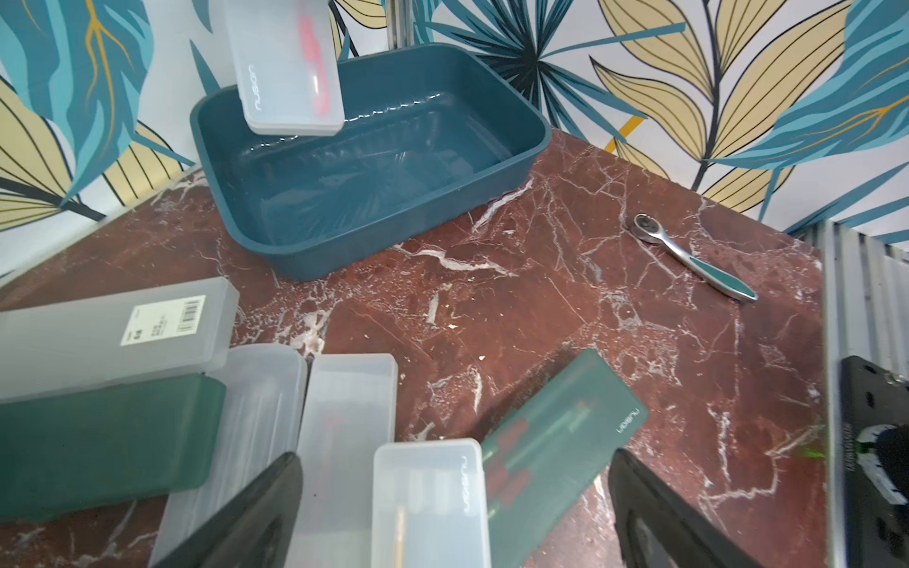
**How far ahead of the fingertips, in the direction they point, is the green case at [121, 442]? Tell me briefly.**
Roughly 8.0 centimetres ahead of the tips.

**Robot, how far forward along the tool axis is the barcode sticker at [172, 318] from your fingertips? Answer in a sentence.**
That'd be 15.2 centimetres.

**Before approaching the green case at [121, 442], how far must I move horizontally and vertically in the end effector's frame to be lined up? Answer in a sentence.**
The alignment correction needed for the green case at [121, 442] in gripper coordinates is 21.9 centimetres to the left and 9.5 centimetres down.

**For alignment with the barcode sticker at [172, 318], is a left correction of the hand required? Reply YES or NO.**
YES.

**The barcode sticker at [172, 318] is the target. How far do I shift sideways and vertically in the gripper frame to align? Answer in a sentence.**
Go 22.5 centimetres to the left and 5.1 centimetres down.

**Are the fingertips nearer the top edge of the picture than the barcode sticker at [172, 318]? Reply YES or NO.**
NO.

